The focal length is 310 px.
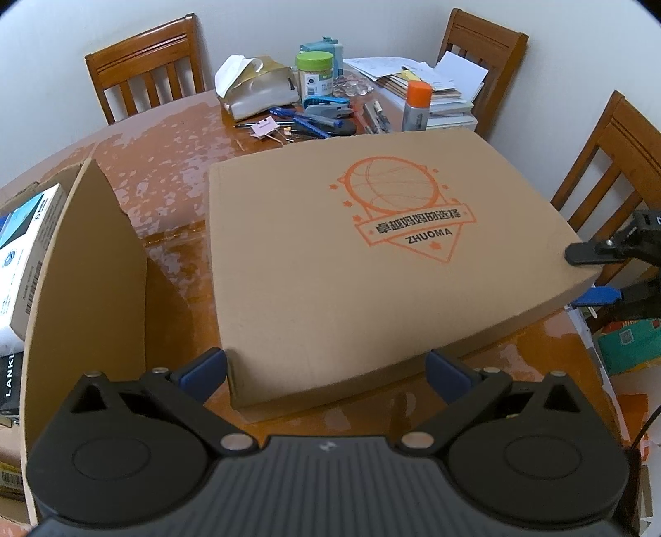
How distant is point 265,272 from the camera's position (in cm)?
17.9

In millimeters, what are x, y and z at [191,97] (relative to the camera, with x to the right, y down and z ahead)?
(-250, -331, 453)

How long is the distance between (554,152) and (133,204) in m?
0.99

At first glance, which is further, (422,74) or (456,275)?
(422,74)

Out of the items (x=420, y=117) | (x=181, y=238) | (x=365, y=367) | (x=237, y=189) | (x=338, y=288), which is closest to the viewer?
(x=365, y=367)

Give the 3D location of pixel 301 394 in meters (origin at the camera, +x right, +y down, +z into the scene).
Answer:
(-0.013, 0.056, 0.141)

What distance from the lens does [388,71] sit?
77.9 centimetres

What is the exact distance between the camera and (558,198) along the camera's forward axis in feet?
2.09

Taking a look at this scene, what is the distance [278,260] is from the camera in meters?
0.18

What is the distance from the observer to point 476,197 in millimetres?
224

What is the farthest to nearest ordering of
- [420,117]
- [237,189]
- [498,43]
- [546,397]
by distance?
[498,43] → [420,117] → [237,189] → [546,397]

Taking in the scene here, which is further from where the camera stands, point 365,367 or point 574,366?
point 574,366

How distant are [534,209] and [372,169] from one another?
0.15 metres

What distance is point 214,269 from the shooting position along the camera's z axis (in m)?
0.18

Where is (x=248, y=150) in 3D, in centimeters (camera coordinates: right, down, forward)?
(-9.3, -14.9, 33.0)

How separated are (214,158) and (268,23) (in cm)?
85.2

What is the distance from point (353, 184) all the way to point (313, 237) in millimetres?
63

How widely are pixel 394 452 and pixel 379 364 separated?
9.0 centimetres

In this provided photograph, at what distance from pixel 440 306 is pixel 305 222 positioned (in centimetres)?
10.2

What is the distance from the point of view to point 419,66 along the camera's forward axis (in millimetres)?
779

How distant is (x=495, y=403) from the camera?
7.7 cm

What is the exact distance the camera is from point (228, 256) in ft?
0.60

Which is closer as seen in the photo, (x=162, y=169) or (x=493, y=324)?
(x=493, y=324)
